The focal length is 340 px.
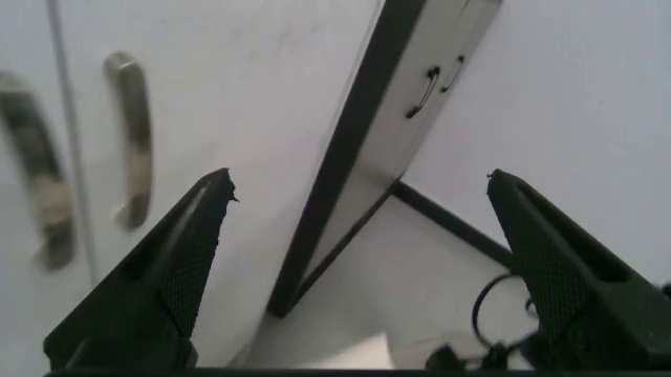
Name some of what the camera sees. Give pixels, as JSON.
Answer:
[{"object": "handles", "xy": [128, 136]}]

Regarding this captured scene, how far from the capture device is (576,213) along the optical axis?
0.962 m

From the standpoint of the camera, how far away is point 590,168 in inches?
35.11

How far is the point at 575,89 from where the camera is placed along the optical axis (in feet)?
2.744

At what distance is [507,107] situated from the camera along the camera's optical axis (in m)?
0.917

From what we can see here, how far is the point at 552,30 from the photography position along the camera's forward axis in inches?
31.89

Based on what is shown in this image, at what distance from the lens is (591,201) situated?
0.926m

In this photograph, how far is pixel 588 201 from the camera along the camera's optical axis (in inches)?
36.60

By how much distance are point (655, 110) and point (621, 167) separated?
14.8 cm

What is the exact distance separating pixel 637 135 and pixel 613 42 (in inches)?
9.34

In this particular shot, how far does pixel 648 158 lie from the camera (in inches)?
32.46

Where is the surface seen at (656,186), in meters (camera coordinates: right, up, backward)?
(0.830, 0.013, -0.845)

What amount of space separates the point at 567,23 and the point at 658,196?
50.2cm

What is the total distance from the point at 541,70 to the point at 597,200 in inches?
15.43

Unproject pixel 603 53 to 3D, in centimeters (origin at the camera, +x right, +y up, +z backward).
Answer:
(63.9, 32.3, -78.0)
